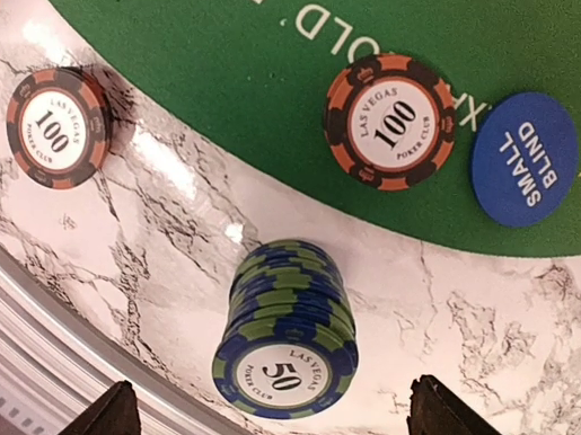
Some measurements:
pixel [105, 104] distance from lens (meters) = 0.112
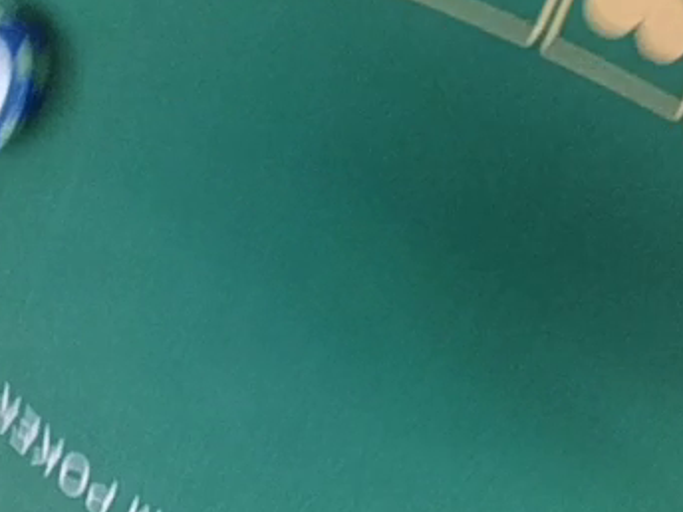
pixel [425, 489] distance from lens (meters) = 0.178
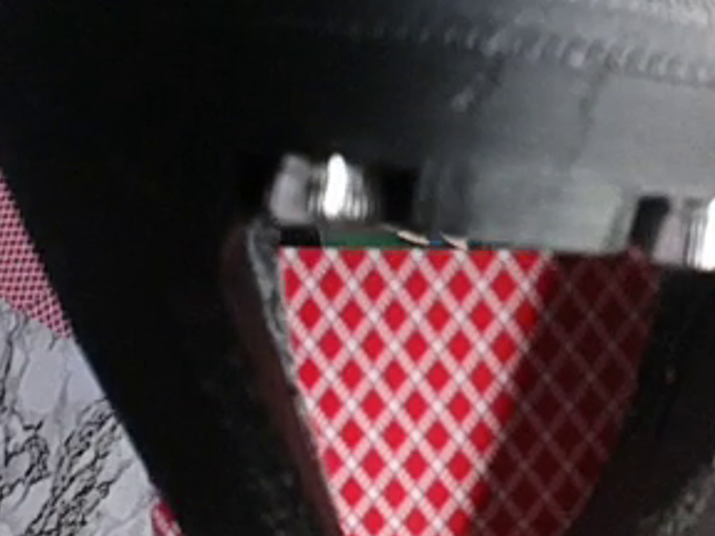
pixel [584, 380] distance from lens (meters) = 0.071
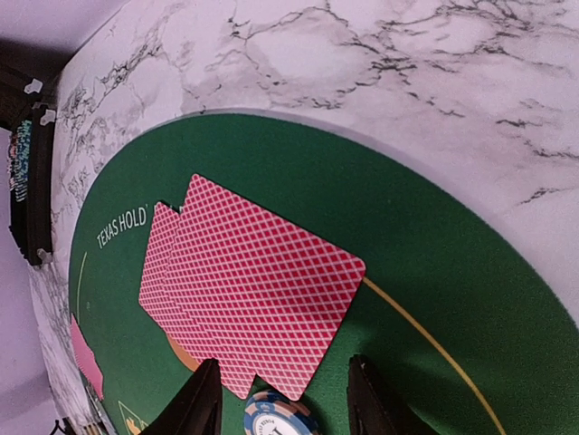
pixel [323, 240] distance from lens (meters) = 0.102
